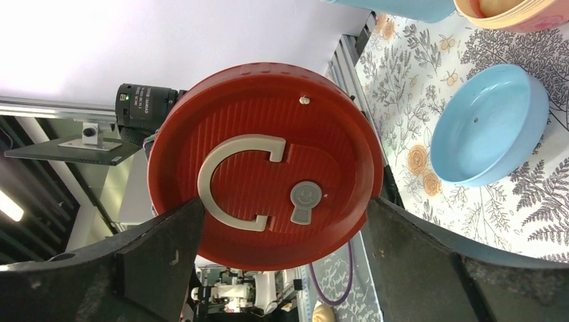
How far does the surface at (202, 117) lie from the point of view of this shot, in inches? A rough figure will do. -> Around 5in.
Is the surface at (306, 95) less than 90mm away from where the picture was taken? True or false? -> false
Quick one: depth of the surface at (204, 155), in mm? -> I'd say 136mm.
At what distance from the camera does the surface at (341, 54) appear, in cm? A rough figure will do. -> 63cm, roughly.
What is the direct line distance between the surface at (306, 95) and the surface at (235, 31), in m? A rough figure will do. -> About 0.56m, straight-line.
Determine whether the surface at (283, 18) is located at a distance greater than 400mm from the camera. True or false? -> true
